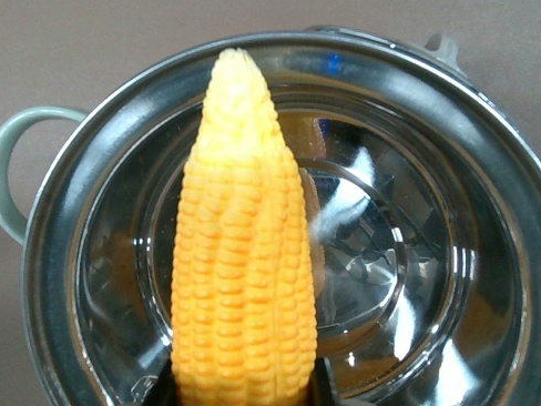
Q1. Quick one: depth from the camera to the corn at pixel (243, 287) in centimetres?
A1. About 12.7 centimeters.

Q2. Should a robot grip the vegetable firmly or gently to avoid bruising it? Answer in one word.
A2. Gently

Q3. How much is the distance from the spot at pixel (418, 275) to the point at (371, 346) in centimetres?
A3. About 4.9 centimeters.

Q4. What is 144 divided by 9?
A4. It is 16.

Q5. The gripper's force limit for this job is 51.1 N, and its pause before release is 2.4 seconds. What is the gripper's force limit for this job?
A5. The gripper's force limit is 51.1 N.

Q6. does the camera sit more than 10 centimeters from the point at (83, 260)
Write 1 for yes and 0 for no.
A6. 1

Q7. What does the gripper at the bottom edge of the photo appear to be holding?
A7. It appears to be holding a yellow ear of corn.

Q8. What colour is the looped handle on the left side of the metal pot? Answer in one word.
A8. Green

